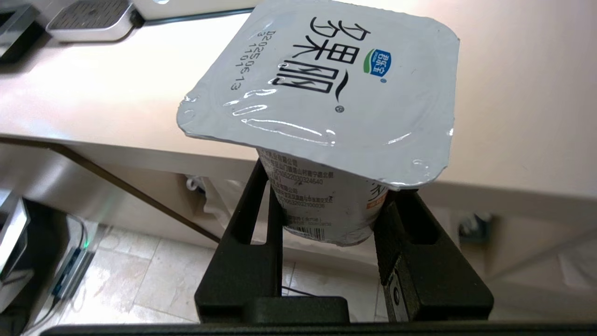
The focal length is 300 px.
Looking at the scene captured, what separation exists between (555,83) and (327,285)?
0.907 meters

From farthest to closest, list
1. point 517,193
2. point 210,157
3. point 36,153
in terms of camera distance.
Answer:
1. point 36,153
2. point 210,157
3. point 517,193

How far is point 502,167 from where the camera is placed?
0.305 metres

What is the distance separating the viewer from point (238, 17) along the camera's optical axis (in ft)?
1.722

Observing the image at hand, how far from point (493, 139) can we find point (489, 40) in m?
0.152

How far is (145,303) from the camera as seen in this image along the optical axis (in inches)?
49.94

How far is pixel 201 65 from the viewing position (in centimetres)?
49.2

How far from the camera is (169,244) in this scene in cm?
132.7

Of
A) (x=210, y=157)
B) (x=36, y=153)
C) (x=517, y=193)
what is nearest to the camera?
(x=517, y=193)

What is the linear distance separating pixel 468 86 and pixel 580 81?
0.109 m

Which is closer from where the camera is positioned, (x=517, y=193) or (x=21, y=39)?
(x=517, y=193)

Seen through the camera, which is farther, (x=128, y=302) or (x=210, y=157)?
(x=128, y=302)

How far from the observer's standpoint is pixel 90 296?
1.351 meters

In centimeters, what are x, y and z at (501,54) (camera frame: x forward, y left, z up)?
(37.1, -24.8, 14.1)

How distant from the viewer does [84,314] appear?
4.369 ft

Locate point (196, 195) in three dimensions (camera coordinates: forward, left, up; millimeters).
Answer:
(893, 300, -76)

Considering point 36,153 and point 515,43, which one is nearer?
point 515,43

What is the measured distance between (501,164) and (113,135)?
1.681 feet

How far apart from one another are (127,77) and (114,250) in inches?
45.67

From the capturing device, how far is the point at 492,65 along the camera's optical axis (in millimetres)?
366

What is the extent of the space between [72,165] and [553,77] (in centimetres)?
76.6

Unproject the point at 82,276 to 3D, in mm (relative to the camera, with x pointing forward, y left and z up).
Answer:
(1397, 999, -497)

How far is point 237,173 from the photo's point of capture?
40.3 centimetres
